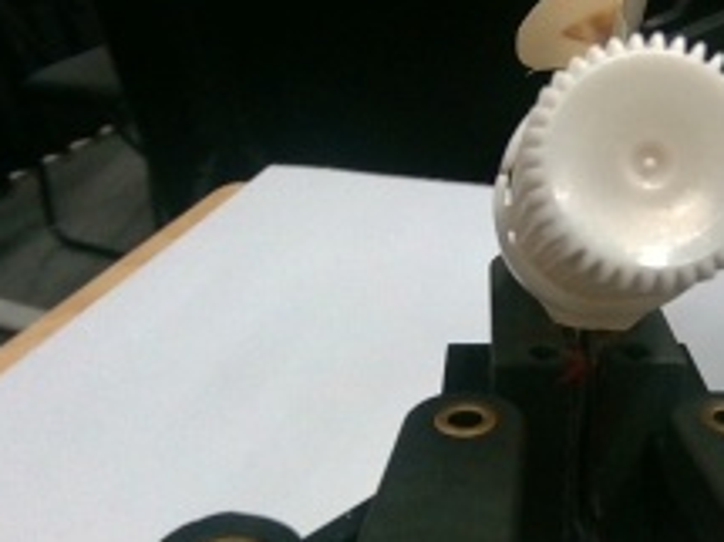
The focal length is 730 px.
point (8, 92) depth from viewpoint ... 241.5 centimeters
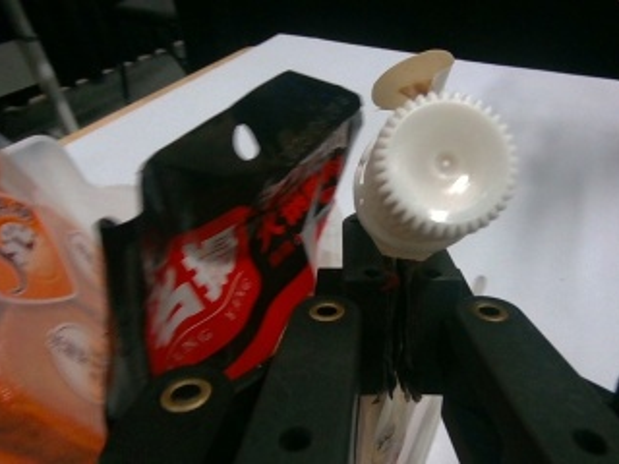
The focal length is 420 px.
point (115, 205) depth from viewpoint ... 26.6 centimeters
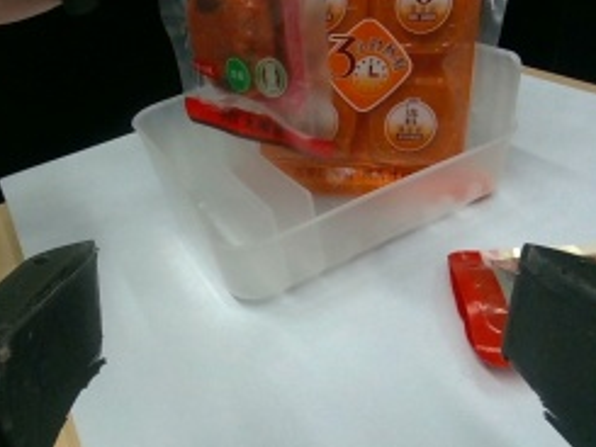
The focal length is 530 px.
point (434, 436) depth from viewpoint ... 24.4 centimeters
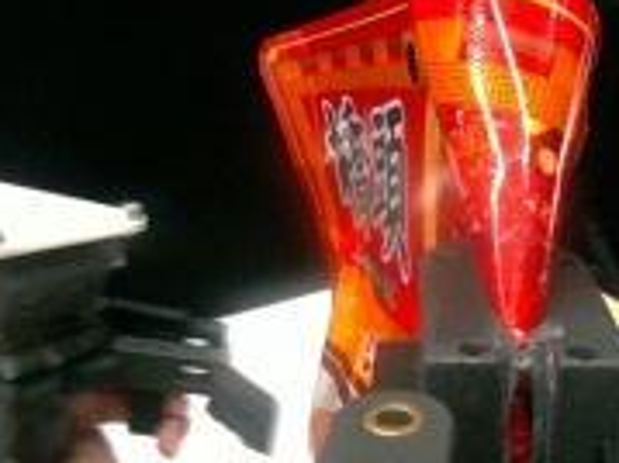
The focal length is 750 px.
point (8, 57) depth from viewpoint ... 122.1 centimeters
